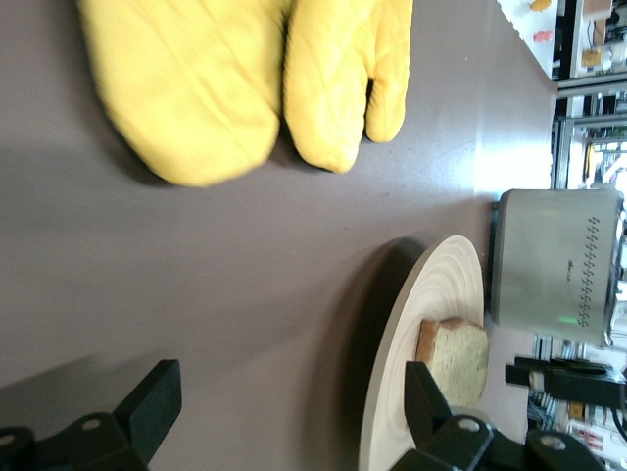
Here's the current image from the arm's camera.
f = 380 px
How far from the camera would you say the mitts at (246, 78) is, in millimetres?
approximately 175 millimetres
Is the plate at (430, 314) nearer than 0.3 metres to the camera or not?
no
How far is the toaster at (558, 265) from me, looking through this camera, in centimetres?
approximately 57 centimetres
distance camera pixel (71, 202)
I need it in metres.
approximately 0.14 metres
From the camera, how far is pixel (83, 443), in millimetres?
approximately 97 millimetres
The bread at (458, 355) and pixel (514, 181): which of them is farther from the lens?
pixel (514, 181)
